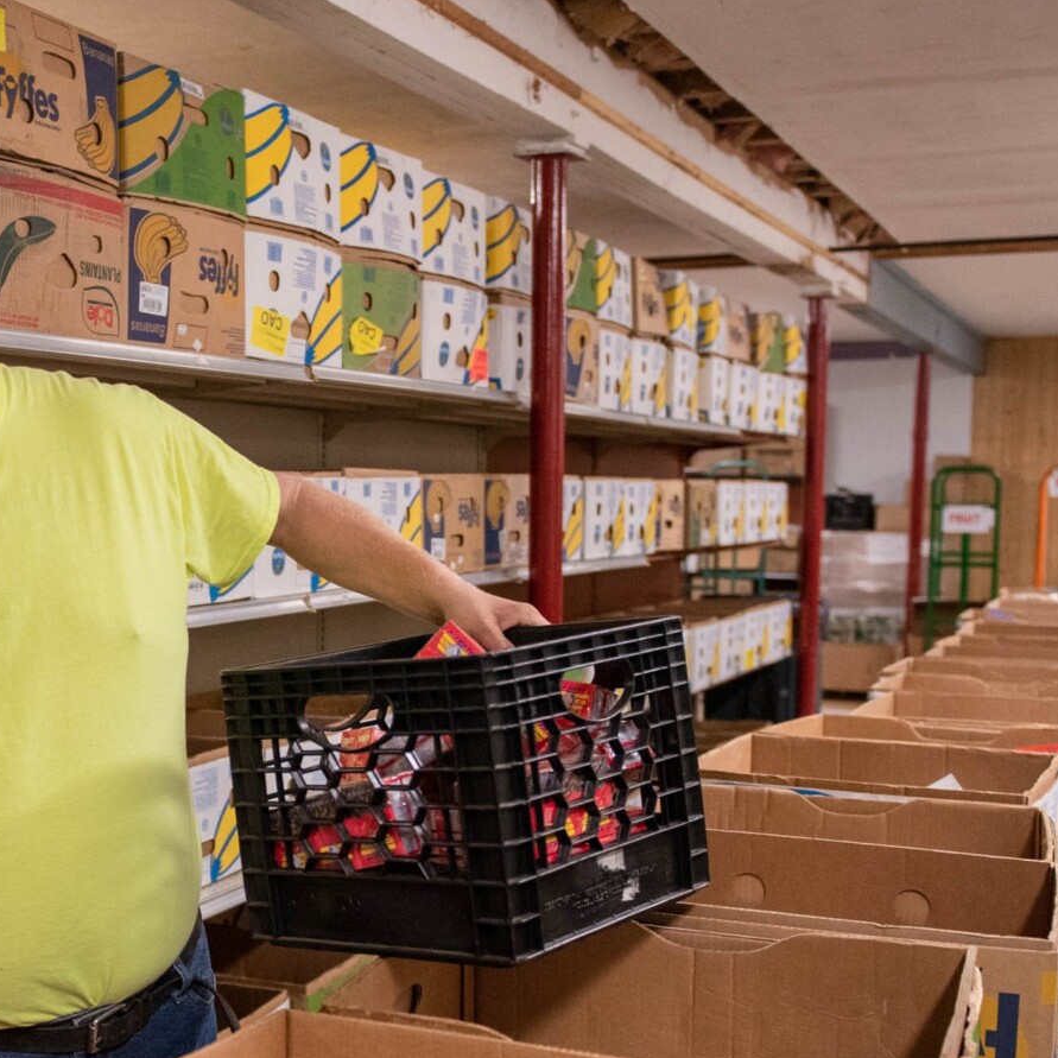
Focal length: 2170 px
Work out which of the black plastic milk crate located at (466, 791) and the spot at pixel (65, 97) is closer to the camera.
the black plastic milk crate located at (466, 791)
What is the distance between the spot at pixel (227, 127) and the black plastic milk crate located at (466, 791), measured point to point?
171 centimetres
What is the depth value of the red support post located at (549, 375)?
456 centimetres
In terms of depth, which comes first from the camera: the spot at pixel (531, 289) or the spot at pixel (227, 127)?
the spot at pixel (227, 127)
